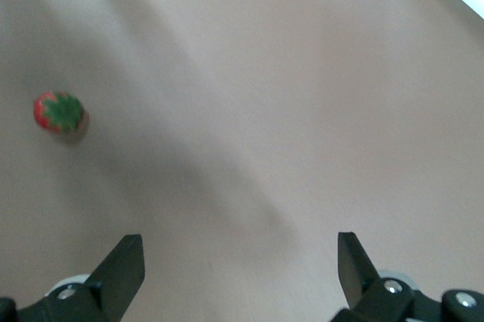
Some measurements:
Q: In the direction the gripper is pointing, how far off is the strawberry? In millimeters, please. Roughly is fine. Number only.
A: 86
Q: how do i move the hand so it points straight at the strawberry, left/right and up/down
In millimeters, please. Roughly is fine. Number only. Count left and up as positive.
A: (+139, +55)
